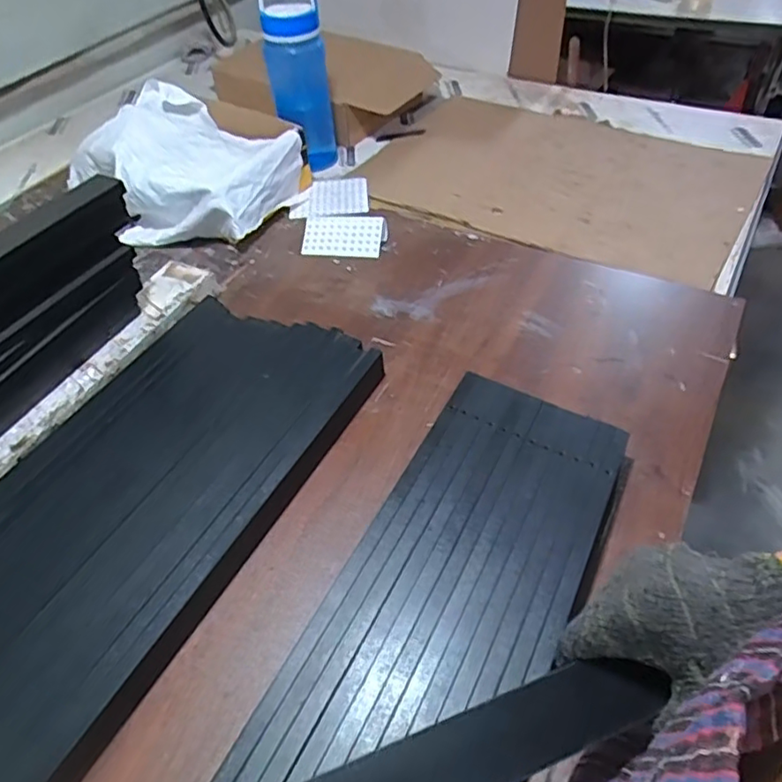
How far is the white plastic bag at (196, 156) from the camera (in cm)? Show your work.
Endpoints: (70, 162), (302, 162)
True size: about 39.1 cm
Size in pixels = 302 - 70 = 232 px
Focal length: about 610 px
Depth = focal length * true size / size in pixels = 610 * 39.1 / 232 = 102.8 cm
